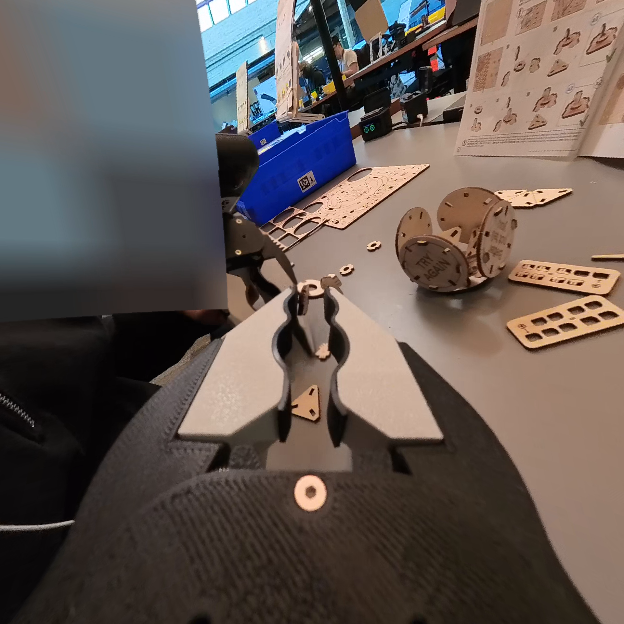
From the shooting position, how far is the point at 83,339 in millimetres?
236

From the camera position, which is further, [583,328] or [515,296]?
[515,296]

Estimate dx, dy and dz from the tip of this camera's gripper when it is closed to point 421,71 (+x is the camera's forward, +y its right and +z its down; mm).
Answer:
(482, 264, -570)

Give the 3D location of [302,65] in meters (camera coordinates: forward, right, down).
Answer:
(4.019, -0.142, -3.779)

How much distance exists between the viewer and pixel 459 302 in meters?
0.211

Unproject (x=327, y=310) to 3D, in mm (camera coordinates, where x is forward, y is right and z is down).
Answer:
(128, 7, -1)

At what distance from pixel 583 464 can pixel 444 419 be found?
0.111 metres

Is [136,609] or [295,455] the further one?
[295,455]

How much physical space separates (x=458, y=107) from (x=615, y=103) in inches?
13.82

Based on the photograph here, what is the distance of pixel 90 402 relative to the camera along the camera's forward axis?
0.213m

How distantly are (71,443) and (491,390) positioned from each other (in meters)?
0.277

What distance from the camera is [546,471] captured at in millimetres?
122

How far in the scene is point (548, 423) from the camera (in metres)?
0.134

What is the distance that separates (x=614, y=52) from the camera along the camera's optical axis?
0.234m

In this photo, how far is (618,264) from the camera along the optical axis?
0.176 metres

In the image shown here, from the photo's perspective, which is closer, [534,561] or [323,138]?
[534,561]

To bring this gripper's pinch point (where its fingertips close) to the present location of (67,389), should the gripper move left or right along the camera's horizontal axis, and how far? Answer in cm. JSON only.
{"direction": "left", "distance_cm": 18.7}

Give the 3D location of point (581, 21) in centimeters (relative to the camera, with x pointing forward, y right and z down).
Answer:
(25.1, 25.8, -27.8)

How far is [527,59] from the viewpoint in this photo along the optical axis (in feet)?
0.977

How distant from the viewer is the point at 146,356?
30.6cm

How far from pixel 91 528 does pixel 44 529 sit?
0.156 meters

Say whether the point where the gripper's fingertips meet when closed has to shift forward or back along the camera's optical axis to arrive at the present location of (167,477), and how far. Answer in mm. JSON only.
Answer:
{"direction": "back", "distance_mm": 97}

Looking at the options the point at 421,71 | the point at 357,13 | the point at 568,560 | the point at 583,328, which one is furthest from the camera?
the point at 357,13

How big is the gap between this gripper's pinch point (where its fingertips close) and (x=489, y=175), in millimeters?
323

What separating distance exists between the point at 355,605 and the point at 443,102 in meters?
0.917

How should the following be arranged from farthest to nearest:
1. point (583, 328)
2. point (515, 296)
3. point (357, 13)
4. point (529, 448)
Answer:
point (357, 13) → point (515, 296) → point (583, 328) → point (529, 448)

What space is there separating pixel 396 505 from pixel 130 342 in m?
0.333
